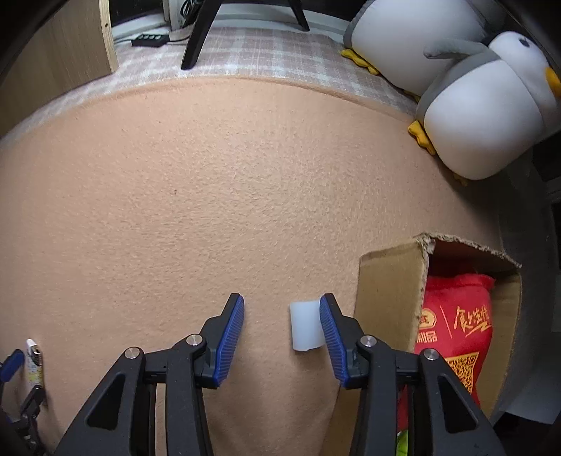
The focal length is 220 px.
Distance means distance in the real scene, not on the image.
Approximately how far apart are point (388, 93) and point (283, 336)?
0.281 meters

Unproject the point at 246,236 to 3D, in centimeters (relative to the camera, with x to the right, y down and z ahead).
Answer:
(-2.2, -0.4, 13.5)

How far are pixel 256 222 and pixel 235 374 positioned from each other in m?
0.100

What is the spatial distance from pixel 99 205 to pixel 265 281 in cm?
13.8

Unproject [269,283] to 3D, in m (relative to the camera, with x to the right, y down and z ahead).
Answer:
(-0.007, 0.025, 0.132)

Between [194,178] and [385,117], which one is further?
[385,117]

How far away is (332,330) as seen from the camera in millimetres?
87

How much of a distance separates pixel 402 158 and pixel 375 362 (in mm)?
183

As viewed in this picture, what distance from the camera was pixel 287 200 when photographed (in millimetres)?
143

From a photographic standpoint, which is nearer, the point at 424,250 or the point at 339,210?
the point at 424,250

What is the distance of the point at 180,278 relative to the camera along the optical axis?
0.404 feet

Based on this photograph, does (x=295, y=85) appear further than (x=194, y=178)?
Yes

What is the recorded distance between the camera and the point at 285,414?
11.8 cm

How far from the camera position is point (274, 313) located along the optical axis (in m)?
0.130

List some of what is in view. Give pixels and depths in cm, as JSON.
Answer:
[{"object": "white cap", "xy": [306, 326], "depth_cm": 12.1}]

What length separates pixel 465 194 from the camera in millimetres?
186

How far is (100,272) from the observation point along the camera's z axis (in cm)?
11.2

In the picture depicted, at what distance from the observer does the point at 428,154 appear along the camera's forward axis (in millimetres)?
182
